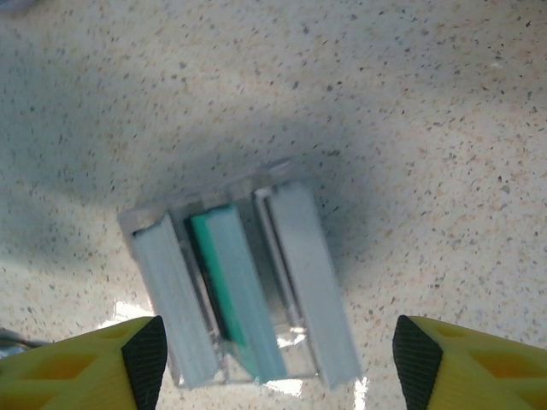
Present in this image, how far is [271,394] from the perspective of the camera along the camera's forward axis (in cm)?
22.7

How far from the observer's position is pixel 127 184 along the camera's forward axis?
222 millimetres

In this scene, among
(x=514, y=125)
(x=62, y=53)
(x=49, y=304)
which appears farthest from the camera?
(x=49, y=304)

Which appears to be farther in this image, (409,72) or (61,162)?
(61,162)

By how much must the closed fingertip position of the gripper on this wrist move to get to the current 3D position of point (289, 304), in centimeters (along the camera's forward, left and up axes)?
(5.0, -0.5, -0.6)

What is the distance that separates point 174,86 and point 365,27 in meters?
0.120

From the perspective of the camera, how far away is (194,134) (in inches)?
8.37

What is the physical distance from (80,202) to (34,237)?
0.046 meters

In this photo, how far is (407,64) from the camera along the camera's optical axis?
192 mm

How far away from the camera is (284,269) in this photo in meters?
0.142

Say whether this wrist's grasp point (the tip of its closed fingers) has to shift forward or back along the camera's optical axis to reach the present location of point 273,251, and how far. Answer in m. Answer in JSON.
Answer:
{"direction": "forward", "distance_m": 0.048}

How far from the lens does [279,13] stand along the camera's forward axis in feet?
0.649

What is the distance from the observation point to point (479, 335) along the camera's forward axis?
75mm

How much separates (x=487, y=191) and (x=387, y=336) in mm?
108

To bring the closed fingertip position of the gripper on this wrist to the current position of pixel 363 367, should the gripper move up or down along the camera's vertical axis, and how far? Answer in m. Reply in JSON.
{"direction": "down", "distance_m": 0.069}

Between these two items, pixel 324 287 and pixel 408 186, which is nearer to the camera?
pixel 324 287

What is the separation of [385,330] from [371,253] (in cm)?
5.2

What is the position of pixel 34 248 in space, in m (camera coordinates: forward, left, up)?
(0.237, 0.172, -0.028)

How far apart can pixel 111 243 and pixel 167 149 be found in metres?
0.077

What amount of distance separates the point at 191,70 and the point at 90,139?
0.083m

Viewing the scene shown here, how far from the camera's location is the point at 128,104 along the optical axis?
0.708 ft

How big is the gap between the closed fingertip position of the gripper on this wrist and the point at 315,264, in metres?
0.044

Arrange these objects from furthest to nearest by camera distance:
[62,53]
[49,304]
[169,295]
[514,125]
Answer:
[49,304] > [62,53] > [514,125] > [169,295]

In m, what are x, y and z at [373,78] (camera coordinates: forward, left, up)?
(0.195, -0.058, 0.077)

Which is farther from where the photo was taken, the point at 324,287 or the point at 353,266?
the point at 353,266

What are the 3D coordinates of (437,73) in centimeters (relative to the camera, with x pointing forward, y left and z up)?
(19.1, -9.3, 7.8)

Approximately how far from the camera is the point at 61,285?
0.779 feet
